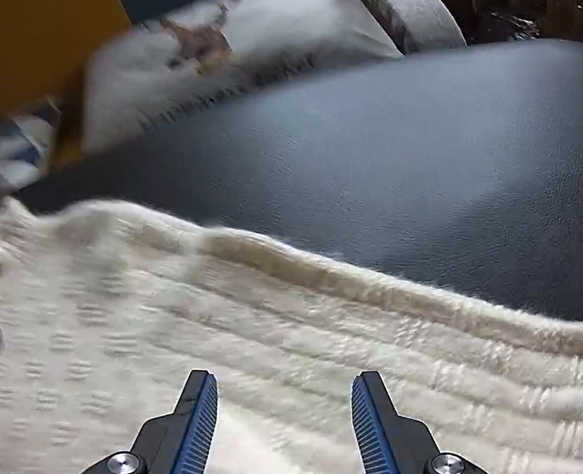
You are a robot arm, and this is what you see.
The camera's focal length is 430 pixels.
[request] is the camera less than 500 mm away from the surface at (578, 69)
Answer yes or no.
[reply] yes
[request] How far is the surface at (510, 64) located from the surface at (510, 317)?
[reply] 230 mm
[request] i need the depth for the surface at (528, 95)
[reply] 272 mm
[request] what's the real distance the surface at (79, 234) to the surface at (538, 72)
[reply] 369 mm
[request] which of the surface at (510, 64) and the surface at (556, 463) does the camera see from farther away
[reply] the surface at (510, 64)
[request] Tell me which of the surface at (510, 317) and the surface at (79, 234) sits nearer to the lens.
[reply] the surface at (510, 317)
